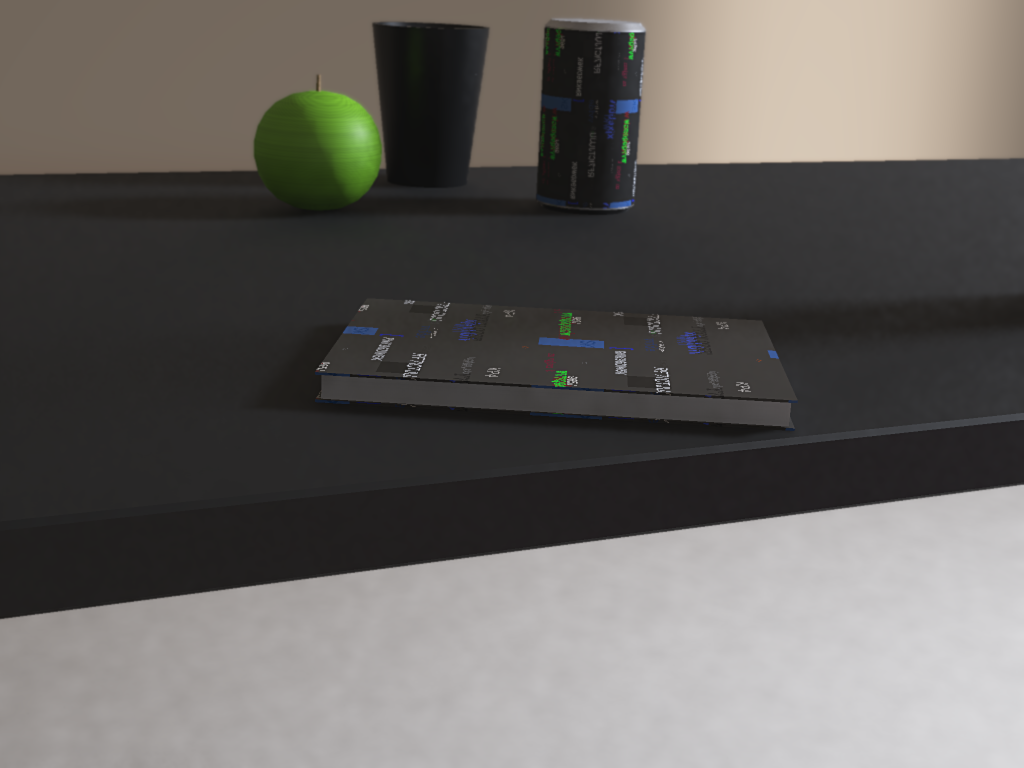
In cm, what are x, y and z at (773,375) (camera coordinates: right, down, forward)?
(9.9, -0.3, 53.1)

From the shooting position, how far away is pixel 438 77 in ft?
3.186

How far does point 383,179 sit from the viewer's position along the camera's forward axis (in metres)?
1.030

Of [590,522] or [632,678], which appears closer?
[590,522]

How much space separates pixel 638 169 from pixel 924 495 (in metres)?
0.650

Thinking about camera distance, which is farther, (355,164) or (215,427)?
(355,164)

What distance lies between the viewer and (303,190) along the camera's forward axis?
86.2 centimetres

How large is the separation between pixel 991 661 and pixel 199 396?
2.027 meters

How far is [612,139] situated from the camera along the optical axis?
907mm

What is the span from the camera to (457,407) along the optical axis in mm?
511

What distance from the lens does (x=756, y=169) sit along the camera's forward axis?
3.839 feet

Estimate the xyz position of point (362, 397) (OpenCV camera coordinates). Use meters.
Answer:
(-0.054, 0.005, 0.513)

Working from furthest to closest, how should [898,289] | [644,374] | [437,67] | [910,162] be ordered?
[910,162] > [437,67] > [898,289] > [644,374]

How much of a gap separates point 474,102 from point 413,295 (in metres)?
0.354

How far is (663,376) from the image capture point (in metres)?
0.524

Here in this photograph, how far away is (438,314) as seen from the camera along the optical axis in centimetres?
60.0

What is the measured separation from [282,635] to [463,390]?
1829 mm

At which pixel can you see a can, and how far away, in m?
(590, 115), 0.900 m
